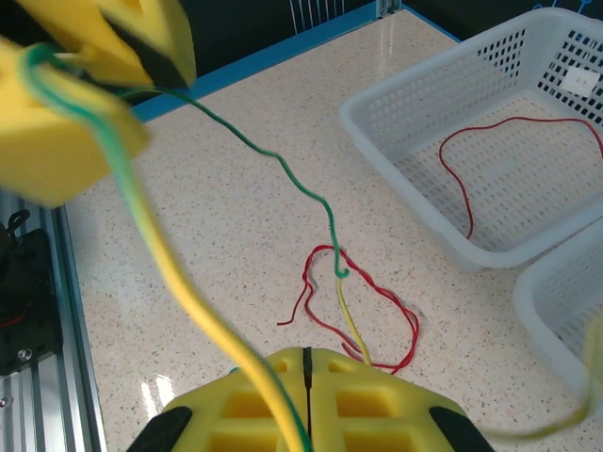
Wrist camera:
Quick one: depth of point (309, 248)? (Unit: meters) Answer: Around 0.457 meters.
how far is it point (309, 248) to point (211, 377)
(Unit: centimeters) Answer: My estimate is 18.3 centimeters.
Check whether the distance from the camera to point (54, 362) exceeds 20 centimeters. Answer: yes
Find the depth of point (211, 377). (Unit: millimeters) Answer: I'd estimate 388 millimeters.
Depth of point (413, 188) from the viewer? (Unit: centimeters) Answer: I'd estimate 35.5 centimeters.
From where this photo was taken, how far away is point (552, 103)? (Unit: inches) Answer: That's 20.2 inches.
